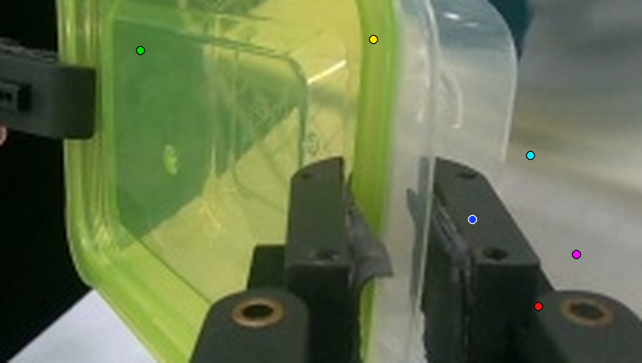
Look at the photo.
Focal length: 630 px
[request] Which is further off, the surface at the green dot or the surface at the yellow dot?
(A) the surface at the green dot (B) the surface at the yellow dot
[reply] A
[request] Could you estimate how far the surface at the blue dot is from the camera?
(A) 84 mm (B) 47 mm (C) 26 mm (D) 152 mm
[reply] A
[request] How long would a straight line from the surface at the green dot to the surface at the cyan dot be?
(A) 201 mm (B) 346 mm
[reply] B
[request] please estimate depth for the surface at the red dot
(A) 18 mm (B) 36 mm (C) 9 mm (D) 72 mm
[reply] D
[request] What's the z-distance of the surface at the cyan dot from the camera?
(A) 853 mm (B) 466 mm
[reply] B
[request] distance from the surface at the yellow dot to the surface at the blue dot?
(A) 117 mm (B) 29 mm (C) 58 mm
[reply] B
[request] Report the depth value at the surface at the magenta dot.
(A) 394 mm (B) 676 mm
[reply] A
